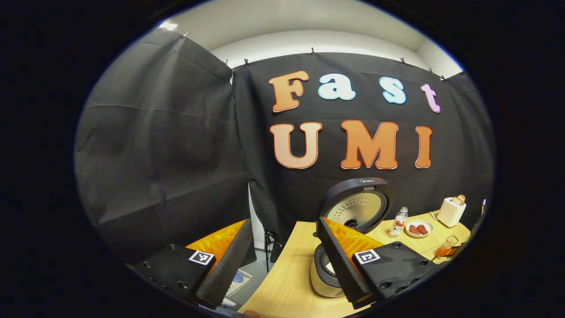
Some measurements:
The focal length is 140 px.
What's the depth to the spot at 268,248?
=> 1.169 m
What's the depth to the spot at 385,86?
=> 0.622 m
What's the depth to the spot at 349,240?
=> 0.089 m
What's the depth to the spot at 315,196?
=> 0.871 m
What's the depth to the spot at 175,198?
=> 0.445 m
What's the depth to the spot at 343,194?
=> 0.299 m
